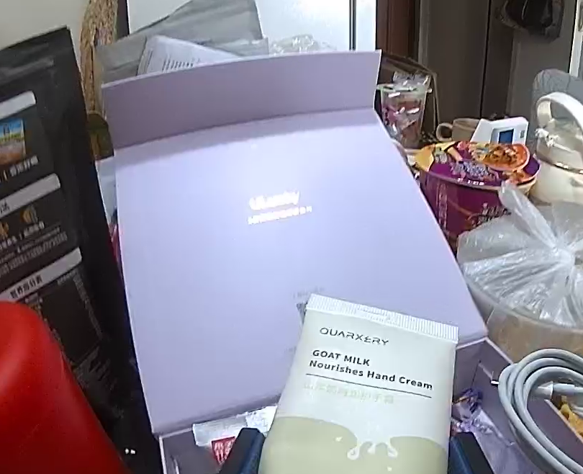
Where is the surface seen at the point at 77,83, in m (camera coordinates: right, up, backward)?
(-0.131, 0.099, -0.238)

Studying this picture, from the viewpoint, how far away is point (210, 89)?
330 mm

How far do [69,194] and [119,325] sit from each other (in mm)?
99

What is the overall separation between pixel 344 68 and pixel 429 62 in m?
3.476

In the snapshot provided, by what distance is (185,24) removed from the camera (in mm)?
444

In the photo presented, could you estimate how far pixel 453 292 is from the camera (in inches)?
11.21

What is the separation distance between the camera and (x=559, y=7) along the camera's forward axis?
1571mm

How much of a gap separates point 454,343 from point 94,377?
243 millimetres

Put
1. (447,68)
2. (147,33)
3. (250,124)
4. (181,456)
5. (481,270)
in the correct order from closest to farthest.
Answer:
1. (181,456)
2. (481,270)
3. (250,124)
4. (147,33)
5. (447,68)

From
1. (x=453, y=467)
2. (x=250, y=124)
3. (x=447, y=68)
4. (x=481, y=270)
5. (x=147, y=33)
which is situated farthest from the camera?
(x=447, y=68)

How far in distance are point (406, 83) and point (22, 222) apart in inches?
25.30

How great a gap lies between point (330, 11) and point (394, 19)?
3.043 metres

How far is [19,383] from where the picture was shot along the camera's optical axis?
14.9 centimetres

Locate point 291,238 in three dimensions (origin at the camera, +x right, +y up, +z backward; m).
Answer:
(0.000, -0.001, -0.295)

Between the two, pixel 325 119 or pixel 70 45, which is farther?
pixel 325 119

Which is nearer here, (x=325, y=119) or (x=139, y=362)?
(x=139, y=362)

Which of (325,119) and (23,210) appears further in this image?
(325,119)

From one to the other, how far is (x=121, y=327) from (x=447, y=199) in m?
0.318

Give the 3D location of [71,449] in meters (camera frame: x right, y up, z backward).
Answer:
(-0.107, -0.092, -0.171)

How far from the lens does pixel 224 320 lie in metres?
0.260

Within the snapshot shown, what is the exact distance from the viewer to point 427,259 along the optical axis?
0.297 m

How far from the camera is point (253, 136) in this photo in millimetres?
346

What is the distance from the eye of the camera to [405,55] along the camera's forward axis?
11.706ft
